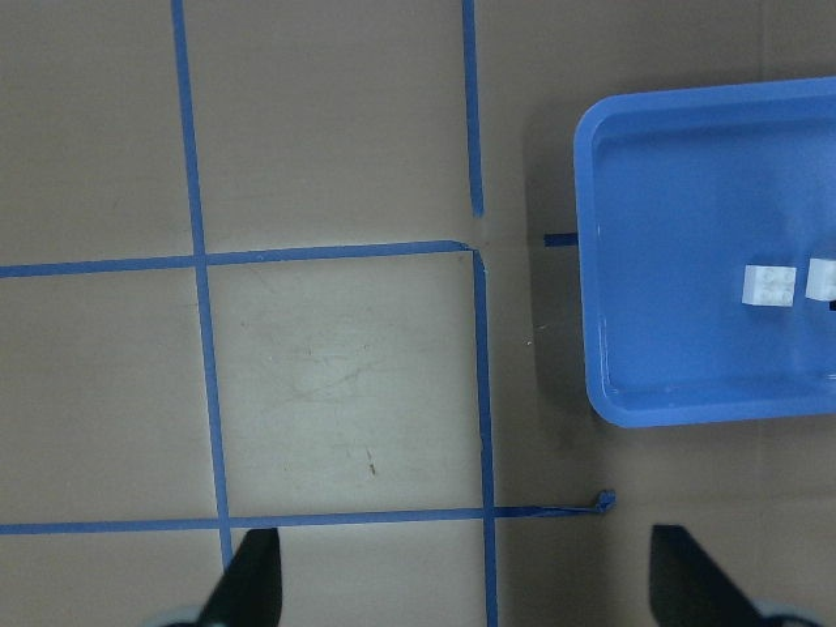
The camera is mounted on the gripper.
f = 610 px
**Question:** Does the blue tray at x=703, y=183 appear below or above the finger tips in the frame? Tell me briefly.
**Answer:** The blue tray at x=703, y=183 appears above the finger tips in the frame.

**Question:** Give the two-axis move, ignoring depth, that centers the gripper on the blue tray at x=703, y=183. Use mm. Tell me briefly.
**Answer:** Approximately 220 millimeters to the right and 128 millimeters up.

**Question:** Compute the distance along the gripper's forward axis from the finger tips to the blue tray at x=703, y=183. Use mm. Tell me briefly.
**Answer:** Something like 364 millimeters.

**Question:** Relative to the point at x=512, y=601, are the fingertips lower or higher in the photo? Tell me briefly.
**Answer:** The fingertips are higher in the photo.

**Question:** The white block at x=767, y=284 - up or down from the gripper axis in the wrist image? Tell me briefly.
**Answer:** Looks like up.

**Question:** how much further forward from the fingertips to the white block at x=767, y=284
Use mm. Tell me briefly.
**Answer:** Roughly 343 millimeters ahead of the tips.

